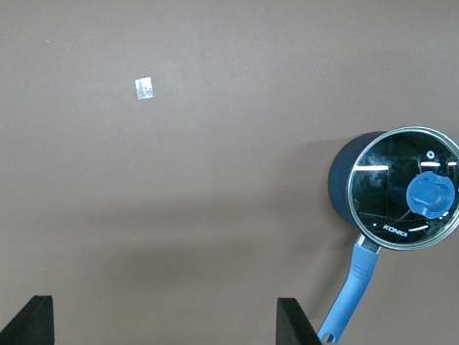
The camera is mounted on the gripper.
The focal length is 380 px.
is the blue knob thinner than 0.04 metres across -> no
